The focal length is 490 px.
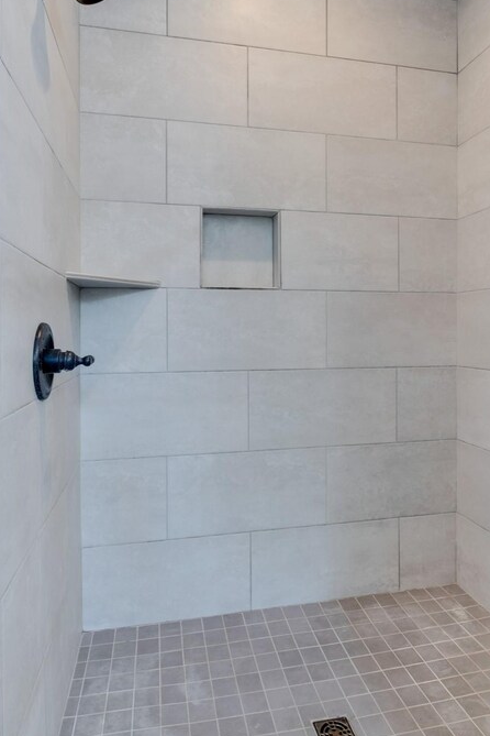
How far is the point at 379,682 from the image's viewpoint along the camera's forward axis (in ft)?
4.81

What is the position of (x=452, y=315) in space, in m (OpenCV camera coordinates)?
(0.83, -0.22, 1.95)

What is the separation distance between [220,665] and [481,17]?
7.87 feet

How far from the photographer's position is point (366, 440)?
1.90m

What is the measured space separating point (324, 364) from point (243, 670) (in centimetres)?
101

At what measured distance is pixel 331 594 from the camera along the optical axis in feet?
6.26

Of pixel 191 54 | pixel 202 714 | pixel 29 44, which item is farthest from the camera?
pixel 191 54

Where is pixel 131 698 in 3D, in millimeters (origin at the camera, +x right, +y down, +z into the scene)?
(-312, 903, 1426)

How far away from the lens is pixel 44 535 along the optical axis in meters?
1.17

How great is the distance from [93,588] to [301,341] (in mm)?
1111

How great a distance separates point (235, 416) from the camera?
1.79 meters

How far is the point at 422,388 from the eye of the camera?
1934mm

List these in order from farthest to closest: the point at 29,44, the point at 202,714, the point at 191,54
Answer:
the point at 191,54, the point at 202,714, the point at 29,44

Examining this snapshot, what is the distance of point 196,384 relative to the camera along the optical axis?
1.75m

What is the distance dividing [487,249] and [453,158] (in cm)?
43

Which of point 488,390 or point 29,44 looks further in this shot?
point 488,390

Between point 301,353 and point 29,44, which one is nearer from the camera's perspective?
point 29,44

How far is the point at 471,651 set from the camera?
1601 millimetres

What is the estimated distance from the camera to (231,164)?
5.61ft

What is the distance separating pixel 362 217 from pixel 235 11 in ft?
2.81

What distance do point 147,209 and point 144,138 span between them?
243mm

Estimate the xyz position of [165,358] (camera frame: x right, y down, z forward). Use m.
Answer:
(-0.28, -0.04, 1.72)

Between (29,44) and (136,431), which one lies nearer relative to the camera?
(29,44)
